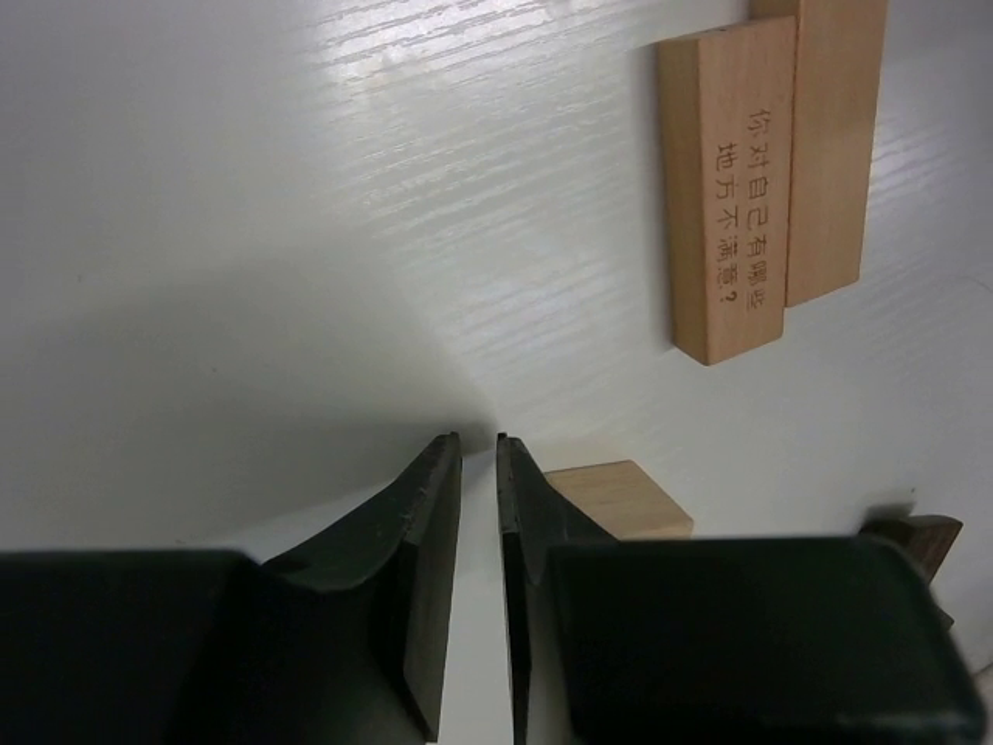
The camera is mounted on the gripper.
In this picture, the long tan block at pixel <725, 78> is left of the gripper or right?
Right.
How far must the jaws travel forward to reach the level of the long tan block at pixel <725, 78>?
About 4.1 centimeters.
